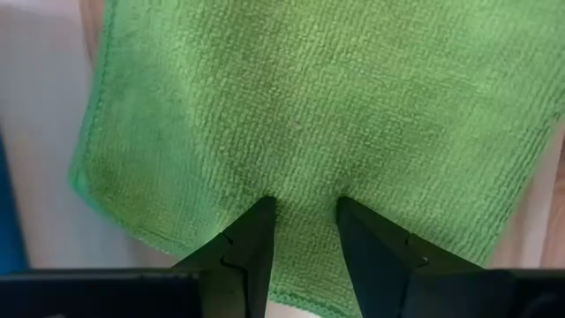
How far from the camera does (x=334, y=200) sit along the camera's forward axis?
4.22 inches

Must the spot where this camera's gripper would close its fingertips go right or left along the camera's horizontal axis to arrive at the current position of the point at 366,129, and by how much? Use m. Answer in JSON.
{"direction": "right", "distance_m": 0.019}

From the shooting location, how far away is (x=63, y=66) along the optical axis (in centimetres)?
10.6

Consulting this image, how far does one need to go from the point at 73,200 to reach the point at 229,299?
10.3cm

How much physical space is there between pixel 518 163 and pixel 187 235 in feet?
0.413

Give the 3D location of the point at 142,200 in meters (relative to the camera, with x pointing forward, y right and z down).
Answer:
(0.114, -0.057, 0.015)

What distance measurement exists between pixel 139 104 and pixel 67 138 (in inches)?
1.29

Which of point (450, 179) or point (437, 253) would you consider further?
point (450, 179)

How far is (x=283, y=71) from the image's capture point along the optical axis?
0.100m

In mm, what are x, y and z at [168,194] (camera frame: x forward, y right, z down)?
(112, -46, 13)

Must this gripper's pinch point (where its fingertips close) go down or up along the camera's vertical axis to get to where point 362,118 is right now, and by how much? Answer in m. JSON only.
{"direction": "up", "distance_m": 0.034}

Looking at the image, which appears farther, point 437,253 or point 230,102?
point 230,102

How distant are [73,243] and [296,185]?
0.096 metres

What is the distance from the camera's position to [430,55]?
9.8 cm

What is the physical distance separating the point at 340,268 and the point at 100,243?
0.323ft

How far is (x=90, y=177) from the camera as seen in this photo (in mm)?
111

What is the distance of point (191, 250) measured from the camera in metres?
0.114

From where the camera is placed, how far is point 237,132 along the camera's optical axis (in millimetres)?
103

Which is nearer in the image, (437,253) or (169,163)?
(437,253)

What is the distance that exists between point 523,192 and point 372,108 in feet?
0.212

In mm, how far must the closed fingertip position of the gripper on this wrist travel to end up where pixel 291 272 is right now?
25

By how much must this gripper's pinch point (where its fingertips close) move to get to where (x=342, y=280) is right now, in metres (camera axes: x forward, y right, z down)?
(0.002, 0.012, 0.027)

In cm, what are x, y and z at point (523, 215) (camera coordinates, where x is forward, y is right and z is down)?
(10.7, 9.0, 2.0)

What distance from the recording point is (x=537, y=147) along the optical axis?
0.100 m

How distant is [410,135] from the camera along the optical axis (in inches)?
4.01
